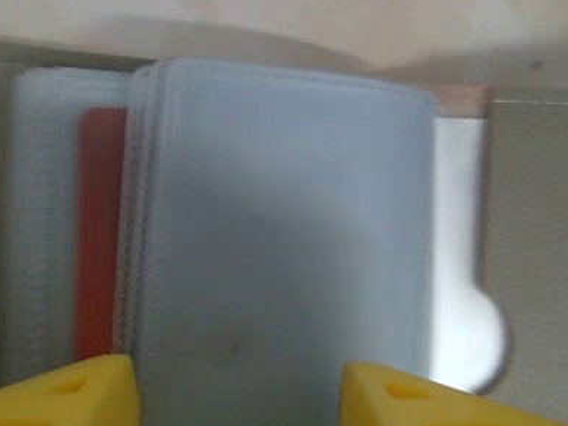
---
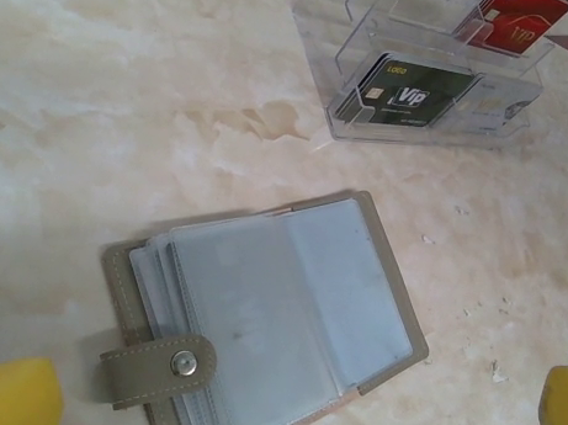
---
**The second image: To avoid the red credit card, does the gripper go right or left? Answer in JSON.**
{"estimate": "left"}

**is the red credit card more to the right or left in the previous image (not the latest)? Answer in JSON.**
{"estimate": "left"}

